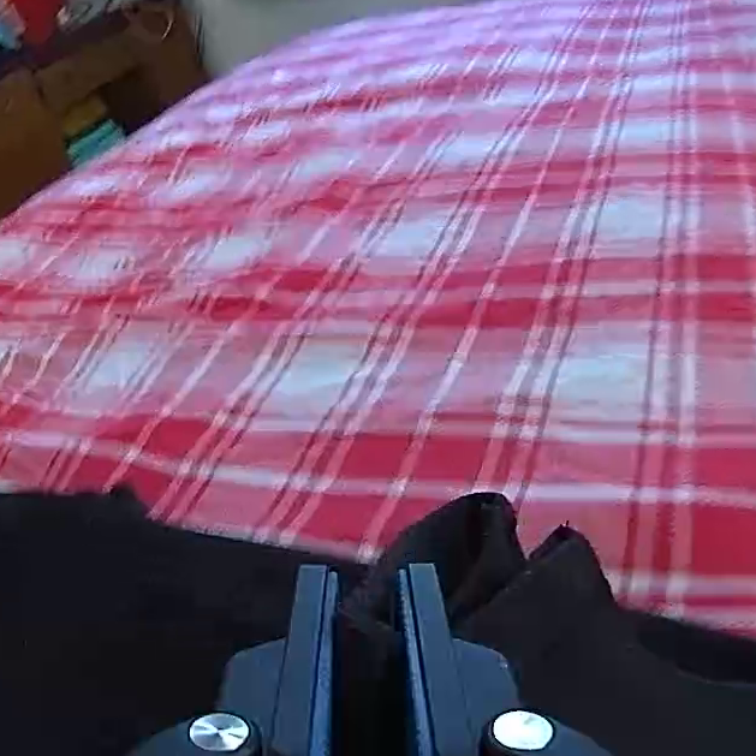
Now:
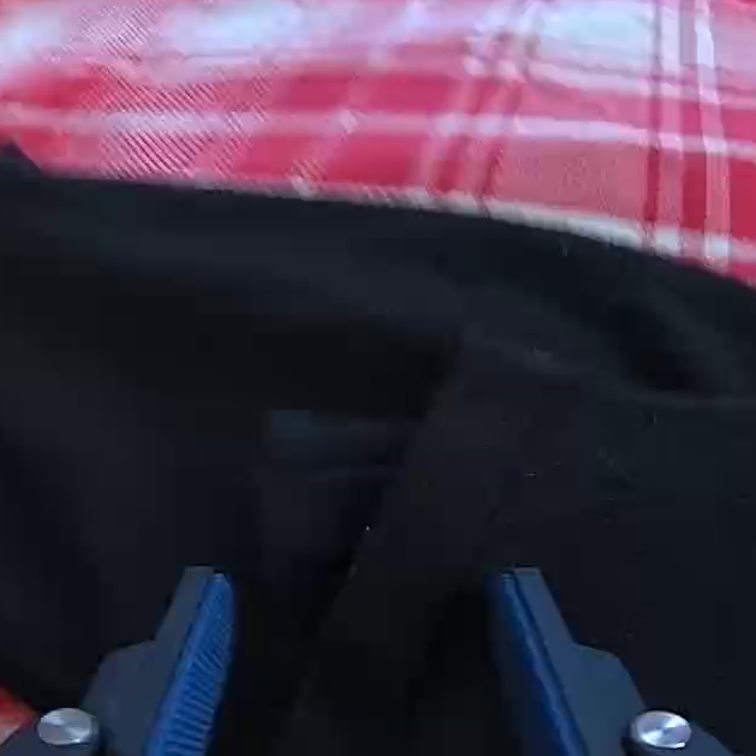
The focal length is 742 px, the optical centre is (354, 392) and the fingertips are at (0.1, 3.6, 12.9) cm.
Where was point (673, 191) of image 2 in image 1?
[649, 540]
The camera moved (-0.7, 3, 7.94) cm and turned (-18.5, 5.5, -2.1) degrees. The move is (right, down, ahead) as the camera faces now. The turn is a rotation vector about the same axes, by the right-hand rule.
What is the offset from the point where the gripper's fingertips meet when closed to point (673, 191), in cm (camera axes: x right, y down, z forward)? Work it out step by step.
In image 1: (649, 540)
Lens distortion: too large to triangulate
Depth ≈ 19.1 cm
Right of the camera ≈ 9.0 cm
Down from the camera ≈ -5.7 cm
From the fingertips = (right, down, depth) - fingertips = (9.0, -5.7, 19.1) - (0.1, 3.6, 12.9) = (8.9, -9.3, 6.2) cm
Would closing now pinch that exact spot? no
